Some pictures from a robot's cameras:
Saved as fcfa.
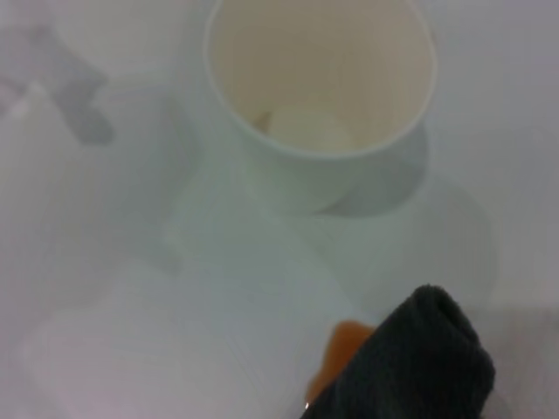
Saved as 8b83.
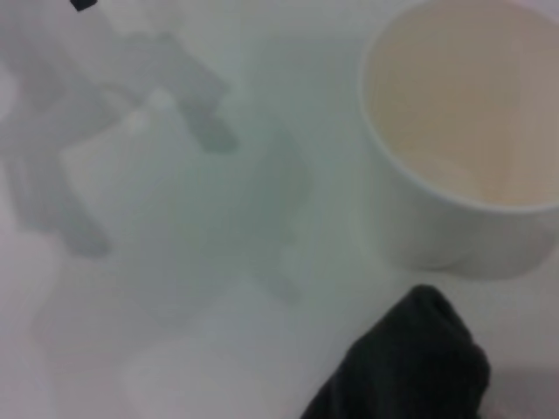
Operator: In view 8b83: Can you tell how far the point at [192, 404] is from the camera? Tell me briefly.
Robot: Depth: 203 mm.
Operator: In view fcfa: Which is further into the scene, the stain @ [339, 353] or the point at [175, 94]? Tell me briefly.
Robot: the point at [175, 94]
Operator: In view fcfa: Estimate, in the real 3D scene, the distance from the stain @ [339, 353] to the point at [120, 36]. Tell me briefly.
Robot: Best guess: 192 mm.
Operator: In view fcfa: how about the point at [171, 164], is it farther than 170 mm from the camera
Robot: Yes.
